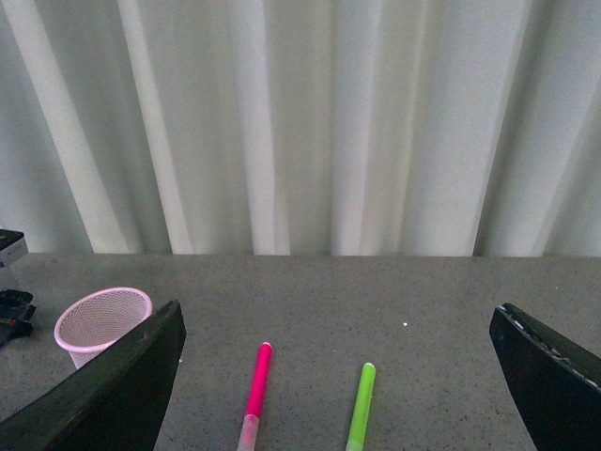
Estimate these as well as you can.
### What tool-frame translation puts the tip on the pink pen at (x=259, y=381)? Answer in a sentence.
The pink pen at (x=259, y=381) is 5.3 centimetres left, 27.8 centimetres down and 19.5 centimetres forward.

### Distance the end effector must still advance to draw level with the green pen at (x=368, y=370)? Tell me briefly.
20.9 centimetres more.

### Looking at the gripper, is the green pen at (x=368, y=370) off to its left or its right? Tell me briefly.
Hmm, right.

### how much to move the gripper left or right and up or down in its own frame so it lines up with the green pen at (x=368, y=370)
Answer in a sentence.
The sideways and vertical offset from the gripper's axis to the green pen at (x=368, y=370) is 6.8 centimetres right and 27.7 centimetres down.

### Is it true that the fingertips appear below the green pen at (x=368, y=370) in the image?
No.

